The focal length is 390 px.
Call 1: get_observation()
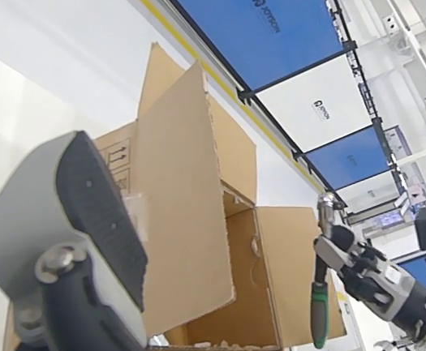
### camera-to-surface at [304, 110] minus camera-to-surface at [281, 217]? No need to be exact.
The gap is 320 centimetres.

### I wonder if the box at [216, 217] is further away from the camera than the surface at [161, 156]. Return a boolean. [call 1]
false

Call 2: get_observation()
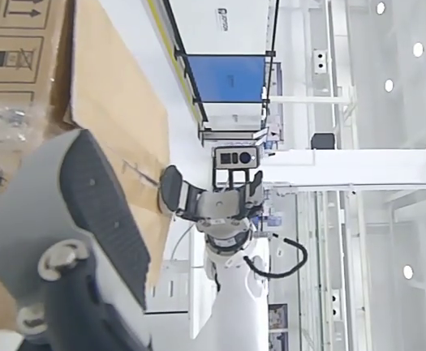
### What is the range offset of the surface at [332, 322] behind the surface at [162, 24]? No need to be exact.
It's 304 centimetres deeper.

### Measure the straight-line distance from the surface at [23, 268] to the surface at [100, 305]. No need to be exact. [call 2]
approx 2 centimetres

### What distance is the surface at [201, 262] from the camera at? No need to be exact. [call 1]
The depth is 30 centimetres.

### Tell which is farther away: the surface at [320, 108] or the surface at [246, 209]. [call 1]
The surface at [320, 108], by depth.

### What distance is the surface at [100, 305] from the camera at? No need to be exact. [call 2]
Looks like 8 centimetres.

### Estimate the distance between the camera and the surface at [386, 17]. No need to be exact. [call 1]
About 656 centimetres from the camera.

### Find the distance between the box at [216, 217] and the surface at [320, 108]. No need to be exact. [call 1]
The distance is about 382 centimetres.

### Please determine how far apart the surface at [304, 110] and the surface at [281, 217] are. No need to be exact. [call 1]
I'd say 339 centimetres.

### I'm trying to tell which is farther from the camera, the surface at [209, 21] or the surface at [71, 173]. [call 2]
I'd go with the surface at [209, 21].

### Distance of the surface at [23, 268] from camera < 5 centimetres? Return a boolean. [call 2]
false

